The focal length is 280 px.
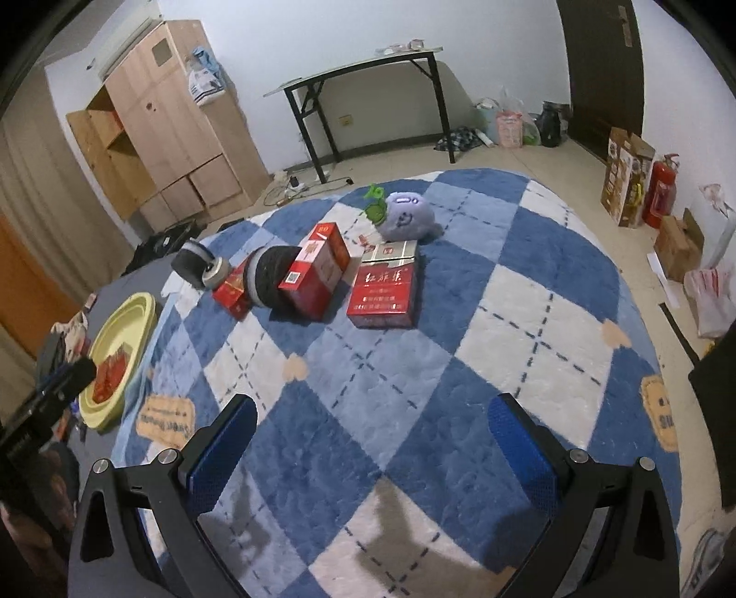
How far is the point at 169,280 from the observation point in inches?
20.81

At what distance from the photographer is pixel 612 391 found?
168 millimetres

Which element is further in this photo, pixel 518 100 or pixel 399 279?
pixel 518 100

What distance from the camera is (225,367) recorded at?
33.5 centimetres

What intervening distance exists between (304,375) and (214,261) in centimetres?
28.0

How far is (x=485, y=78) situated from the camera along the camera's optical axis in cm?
136.9

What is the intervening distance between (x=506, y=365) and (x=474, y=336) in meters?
0.04

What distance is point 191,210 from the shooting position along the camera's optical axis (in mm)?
1854

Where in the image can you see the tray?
(129,328)

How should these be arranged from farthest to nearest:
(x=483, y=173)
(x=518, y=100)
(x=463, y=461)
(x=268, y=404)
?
1. (x=518, y=100)
2. (x=483, y=173)
3. (x=268, y=404)
4. (x=463, y=461)

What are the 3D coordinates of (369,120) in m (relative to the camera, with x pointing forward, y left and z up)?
(1.741, 0.016, 1.400)

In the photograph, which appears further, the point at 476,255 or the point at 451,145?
the point at 451,145

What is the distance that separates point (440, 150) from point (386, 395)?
1.92 metres

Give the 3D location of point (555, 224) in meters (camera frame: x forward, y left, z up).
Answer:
(0.285, -0.223, 0.109)

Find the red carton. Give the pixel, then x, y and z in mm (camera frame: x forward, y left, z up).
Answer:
[384, 290], at (278, -13, 24)

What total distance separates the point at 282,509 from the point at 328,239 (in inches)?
10.98

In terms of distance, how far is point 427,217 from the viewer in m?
0.31

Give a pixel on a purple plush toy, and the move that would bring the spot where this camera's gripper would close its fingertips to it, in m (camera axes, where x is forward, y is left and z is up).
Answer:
(407, 216), offset (0.177, -0.039, 0.145)

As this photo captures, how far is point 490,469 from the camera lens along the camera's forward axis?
0.584ft

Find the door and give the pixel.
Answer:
(606,69)

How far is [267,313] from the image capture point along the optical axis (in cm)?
35.4
